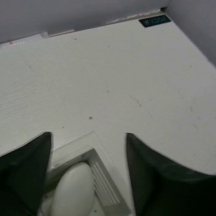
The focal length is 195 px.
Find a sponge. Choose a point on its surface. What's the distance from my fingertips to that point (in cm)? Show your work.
Where the fingertips would meet: pixel (87, 137), depth ≈ 14.9 cm
Sponge: pixel (71, 195), depth ≈ 21.8 cm
Ahead = object depth - fingertip depth = 21.8 - 14.9 = 6.9 cm
Right of the fingertips ≈ -2.1 cm
Down from the fingertips ≈ 7.3 cm
Straight-line distance = √(ahead² + right² + down²) = √(6.9² + (-2.1)² + 7.3²) = 10.3 cm
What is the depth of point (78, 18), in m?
0.472
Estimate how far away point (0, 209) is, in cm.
6.9
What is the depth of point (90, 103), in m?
0.383
